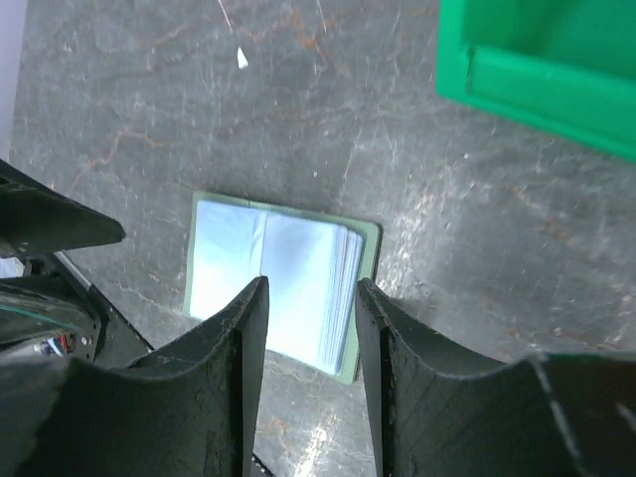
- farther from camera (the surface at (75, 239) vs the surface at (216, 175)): the surface at (216, 175)
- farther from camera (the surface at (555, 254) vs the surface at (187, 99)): the surface at (187, 99)
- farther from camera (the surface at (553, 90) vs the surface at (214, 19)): the surface at (214, 19)
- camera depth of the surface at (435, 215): 0.216 metres
